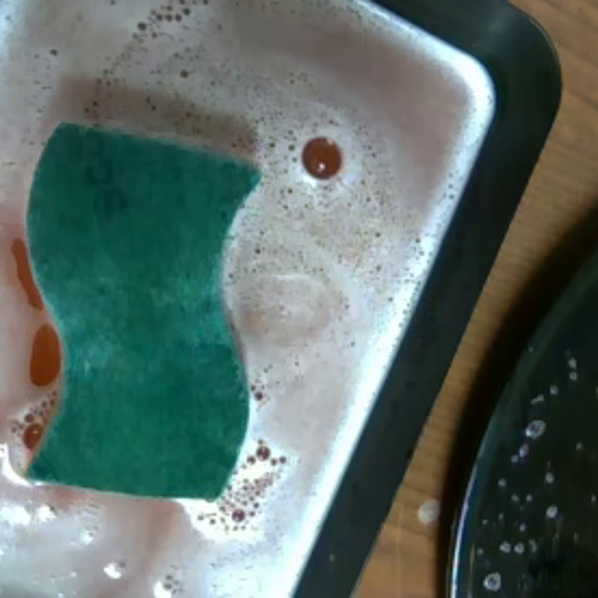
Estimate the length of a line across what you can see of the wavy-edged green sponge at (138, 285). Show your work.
True size ≈ 11.5 cm
Opposite edges: (129, 491), (145, 136)
Size in pixels = sqrt((145 - 129)^2 + (491 - 136)^2) = 355 px
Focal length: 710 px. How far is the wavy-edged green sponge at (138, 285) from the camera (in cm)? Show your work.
Distance = focal length * true size / size in pixels = 710 * 11.5 / 355 = 23.0 cm
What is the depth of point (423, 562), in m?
0.29
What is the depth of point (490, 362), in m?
0.29
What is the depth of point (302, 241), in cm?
25.8
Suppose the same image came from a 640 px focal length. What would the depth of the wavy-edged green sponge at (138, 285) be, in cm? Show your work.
Distance = focal length * true size / size in pixels = 640 * 11.5 / 355 = 20.7 cm
